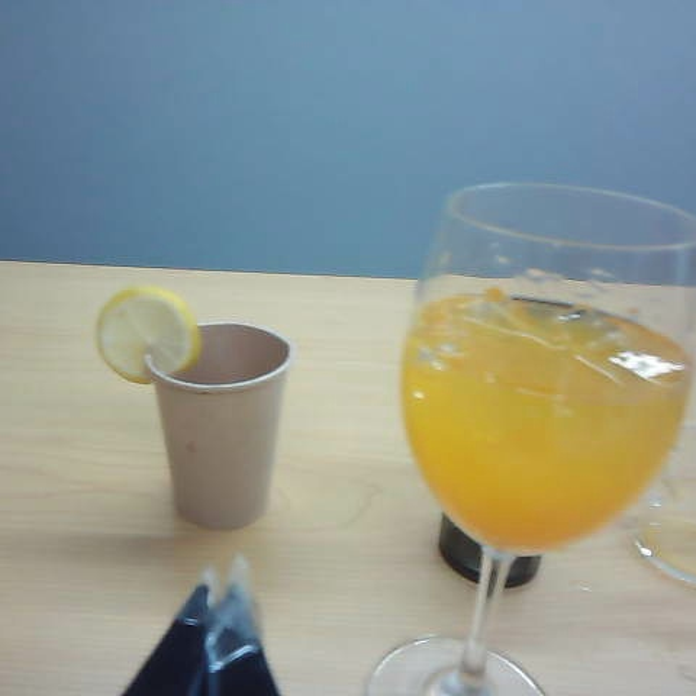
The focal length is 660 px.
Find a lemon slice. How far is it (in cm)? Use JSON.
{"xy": [148, 331], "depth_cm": 33.1}
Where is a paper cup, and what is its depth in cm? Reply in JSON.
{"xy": [225, 424], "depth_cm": 31.3}
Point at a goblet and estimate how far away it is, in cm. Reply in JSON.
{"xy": [545, 421], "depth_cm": 16.1}
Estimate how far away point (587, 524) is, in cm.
17.5
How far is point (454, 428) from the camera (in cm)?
17.3
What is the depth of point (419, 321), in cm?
18.5
